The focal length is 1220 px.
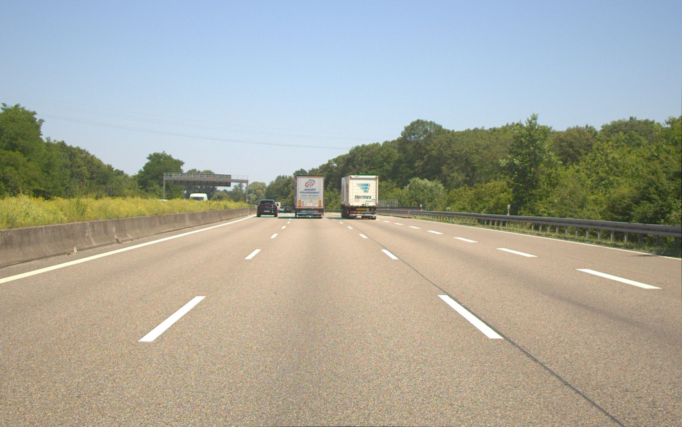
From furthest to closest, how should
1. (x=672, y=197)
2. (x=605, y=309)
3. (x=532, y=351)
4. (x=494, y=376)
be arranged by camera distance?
(x=672, y=197) > (x=605, y=309) > (x=532, y=351) > (x=494, y=376)

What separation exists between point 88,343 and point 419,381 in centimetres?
416

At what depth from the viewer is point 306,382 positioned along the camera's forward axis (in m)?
10.0

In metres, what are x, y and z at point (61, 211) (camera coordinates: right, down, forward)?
(-8.00, 0.08, 35.19)

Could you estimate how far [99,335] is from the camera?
13526 millimetres

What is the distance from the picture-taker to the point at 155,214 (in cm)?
5131

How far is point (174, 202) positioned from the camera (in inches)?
2431

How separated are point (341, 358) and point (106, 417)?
3.63m

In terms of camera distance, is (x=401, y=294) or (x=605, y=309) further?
(x=401, y=294)

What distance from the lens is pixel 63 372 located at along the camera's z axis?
10.6 meters

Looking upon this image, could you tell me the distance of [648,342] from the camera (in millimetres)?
13056

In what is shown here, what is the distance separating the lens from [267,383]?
32.8ft

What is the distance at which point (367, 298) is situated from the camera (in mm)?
18450

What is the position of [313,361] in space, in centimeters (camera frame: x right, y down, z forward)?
(-24, 141, 1142)

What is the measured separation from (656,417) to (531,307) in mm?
8643

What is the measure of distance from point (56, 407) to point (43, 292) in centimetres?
1065

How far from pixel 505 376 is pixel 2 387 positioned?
13.8 feet

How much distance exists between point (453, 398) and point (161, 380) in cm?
246

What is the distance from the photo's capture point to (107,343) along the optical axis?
12.6 meters

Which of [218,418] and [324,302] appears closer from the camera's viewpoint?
[218,418]

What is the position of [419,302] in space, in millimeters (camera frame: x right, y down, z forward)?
(1182, 1356, 17751)

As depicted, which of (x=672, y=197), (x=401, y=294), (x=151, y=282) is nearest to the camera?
(x=401, y=294)

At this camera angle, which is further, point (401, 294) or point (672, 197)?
point (672, 197)
